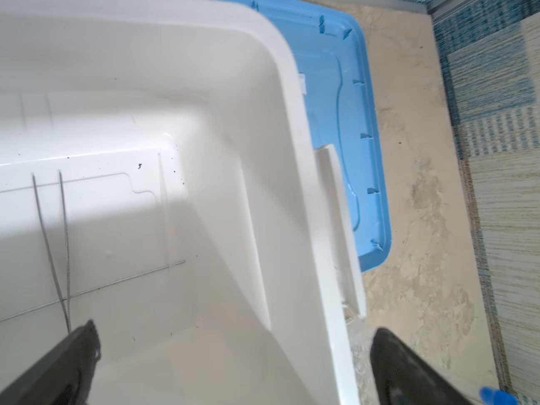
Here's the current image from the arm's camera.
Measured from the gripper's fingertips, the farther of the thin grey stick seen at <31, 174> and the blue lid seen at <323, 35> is the blue lid.
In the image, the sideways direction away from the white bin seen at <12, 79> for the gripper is right.
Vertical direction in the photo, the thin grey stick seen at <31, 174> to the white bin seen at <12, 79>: up.
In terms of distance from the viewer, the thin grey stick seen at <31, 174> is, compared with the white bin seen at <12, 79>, farther.
